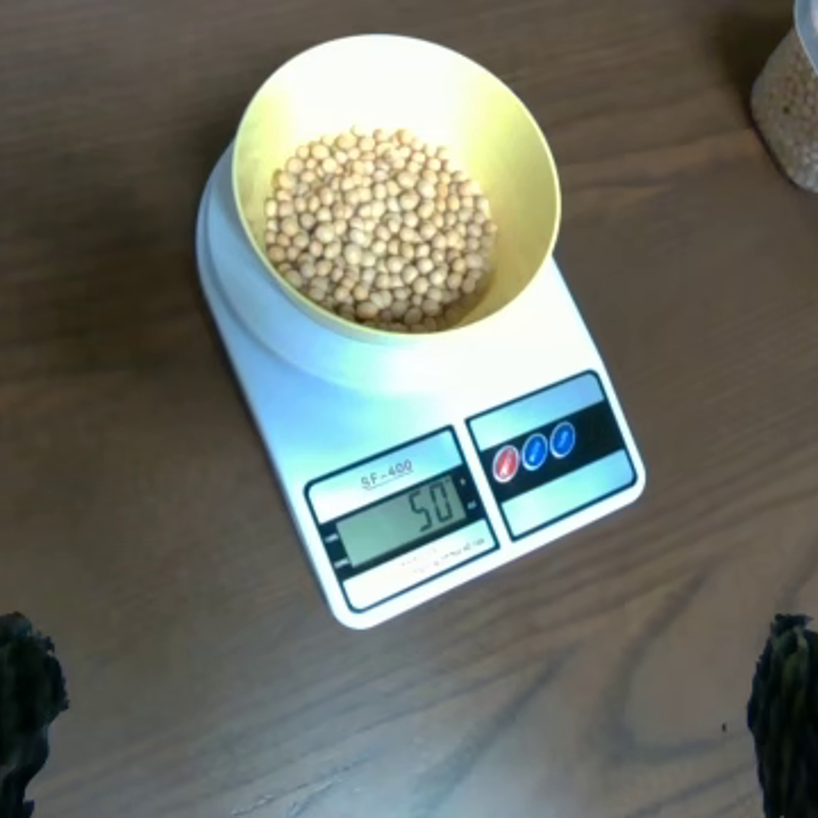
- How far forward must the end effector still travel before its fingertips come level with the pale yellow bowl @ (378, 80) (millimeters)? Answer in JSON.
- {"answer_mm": 244}
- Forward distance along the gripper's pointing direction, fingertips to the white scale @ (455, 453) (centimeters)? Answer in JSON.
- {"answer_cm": 19.8}
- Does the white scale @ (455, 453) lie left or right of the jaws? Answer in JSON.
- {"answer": "right"}
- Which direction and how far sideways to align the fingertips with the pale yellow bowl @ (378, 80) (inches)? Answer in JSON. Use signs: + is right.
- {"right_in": -0.5}
